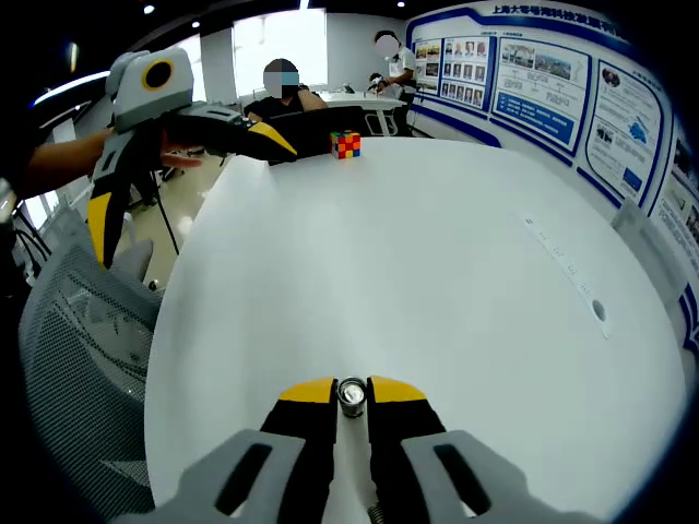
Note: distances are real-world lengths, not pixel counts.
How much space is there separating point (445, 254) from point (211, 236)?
0.327 m

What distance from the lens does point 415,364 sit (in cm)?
17.7

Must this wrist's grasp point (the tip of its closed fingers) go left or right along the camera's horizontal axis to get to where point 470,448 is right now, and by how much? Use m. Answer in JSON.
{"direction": "right", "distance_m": 0.029}

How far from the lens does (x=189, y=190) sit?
2.163 meters

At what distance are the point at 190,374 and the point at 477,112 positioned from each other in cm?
323.5

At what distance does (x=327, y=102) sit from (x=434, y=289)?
1.968 meters

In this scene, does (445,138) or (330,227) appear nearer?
(330,227)

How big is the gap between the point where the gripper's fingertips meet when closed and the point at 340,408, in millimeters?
51

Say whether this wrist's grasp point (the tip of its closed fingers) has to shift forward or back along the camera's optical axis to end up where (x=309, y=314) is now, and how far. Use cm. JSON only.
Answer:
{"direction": "forward", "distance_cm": 8.4}

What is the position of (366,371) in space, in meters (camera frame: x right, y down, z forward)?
(0.010, 0.082, 0.173)

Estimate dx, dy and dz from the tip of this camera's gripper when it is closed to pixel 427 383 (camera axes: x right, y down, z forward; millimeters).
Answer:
(56, 30, 39)

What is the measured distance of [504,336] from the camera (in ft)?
0.617

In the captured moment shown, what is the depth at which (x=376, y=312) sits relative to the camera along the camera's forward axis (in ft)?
0.696

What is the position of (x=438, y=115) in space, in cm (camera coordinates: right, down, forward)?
(131.0, -240.2, 280.2)

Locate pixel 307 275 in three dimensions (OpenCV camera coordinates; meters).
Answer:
(-0.049, 0.006, 0.243)

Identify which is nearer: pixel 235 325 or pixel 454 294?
pixel 235 325

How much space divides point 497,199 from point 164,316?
0.571m

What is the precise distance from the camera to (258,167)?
47.0 cm

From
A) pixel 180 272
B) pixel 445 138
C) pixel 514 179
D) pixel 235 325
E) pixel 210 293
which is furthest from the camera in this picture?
pixel 445 138

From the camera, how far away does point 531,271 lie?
248 mm

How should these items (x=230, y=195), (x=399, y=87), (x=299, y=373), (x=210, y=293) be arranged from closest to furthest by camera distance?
(x=299, y=373) → (x=210, y=293) → (x=230, y=195) → (x=399, y=87)

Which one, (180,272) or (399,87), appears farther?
(399,87)

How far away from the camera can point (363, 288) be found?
23.2 cm

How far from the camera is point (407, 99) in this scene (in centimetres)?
186.0

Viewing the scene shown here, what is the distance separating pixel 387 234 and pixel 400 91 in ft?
7.596

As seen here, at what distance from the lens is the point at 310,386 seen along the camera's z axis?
0.090 meters

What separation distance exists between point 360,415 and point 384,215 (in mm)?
257
